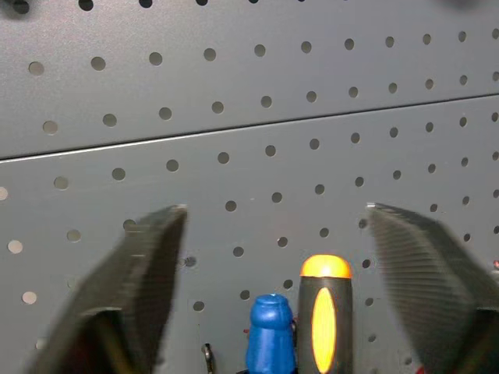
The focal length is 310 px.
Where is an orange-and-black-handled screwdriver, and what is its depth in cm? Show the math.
Location: (325, 312)
Edges: (299, 314), (352, 314)
Apparent span = 352 - 299 = 53 px
Real span ≈ 2.4 cm
Depth = focal length × real span / apparent span = 310 × 2.4 / 53 = 14.0 cm
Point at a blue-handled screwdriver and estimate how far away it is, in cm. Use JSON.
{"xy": [270, 331], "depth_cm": 15.0}
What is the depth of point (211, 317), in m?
0.193
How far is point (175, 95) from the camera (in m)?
0.172
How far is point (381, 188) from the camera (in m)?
0.210
